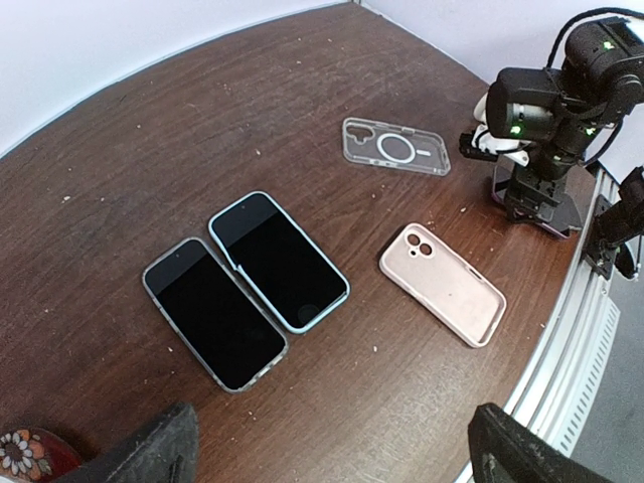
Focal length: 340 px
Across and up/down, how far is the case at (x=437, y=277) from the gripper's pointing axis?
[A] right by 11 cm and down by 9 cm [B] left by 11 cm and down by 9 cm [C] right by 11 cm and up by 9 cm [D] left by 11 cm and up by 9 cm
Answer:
A
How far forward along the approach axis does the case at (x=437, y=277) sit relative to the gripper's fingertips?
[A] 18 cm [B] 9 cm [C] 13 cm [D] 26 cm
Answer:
D
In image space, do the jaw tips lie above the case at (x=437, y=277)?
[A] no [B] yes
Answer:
A
